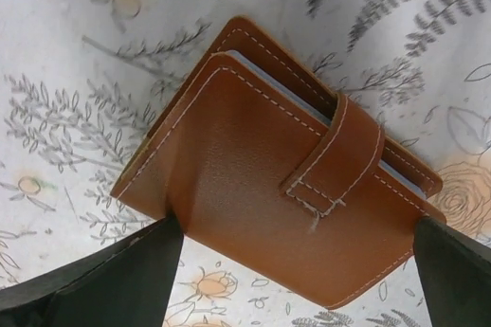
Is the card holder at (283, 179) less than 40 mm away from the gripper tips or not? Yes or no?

yes

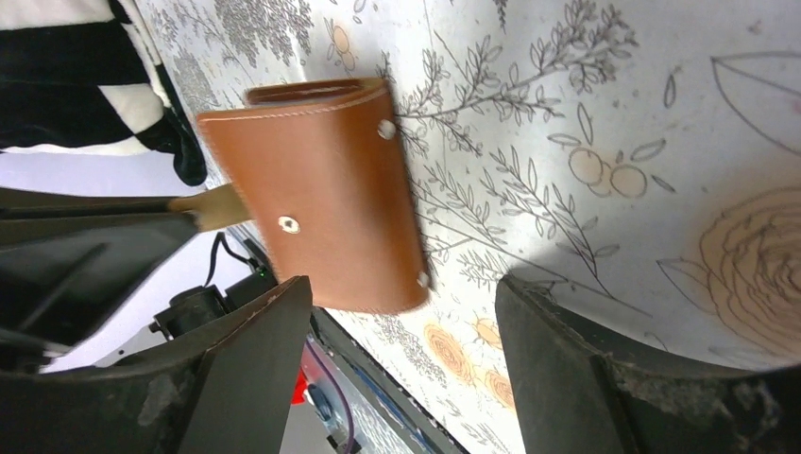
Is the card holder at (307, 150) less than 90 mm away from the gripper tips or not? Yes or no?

yes

